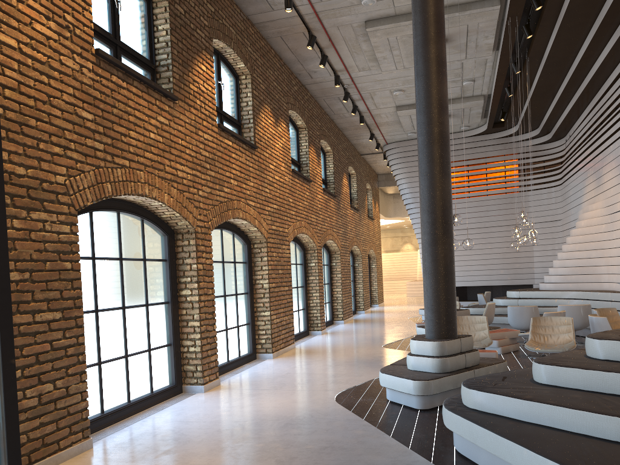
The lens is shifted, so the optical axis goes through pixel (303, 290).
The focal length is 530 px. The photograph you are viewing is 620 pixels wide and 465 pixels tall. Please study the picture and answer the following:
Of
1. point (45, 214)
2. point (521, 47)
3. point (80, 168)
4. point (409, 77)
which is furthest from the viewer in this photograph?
point (409, 77)

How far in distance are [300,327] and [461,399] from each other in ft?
28.2

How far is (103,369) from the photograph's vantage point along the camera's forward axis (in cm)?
583

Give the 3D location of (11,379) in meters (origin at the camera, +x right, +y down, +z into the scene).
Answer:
(-1.51, 0.46, 2.75)

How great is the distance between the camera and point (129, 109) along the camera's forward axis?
5.83 metres

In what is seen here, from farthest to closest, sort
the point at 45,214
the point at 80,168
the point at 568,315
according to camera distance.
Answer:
1. the point at 568,315
2. the point at 80,168
3. the point at 45,214

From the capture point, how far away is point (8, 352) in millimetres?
2738

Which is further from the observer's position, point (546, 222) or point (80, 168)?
point (546, 222)

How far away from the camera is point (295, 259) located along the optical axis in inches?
512

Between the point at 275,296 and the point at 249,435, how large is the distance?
530 cm

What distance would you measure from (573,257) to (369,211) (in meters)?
11.8

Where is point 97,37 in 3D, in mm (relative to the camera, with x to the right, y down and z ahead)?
(-2235, -2737, 5775)

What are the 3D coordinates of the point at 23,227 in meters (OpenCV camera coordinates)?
(-2.28, -0.51, 4.33)

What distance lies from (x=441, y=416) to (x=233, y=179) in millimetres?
5042

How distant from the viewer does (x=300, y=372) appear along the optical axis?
8.45 meters

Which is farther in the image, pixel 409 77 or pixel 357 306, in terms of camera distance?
pixel 357 306

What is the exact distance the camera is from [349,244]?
1782 cm

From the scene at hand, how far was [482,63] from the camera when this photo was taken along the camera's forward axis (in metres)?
12.1

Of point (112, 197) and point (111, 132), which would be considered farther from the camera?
point (112, 197)

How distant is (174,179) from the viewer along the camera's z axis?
6.73 meters

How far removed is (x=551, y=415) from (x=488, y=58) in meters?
9.96

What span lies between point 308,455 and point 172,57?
17.1 ft

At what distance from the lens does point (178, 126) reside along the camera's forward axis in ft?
22.5
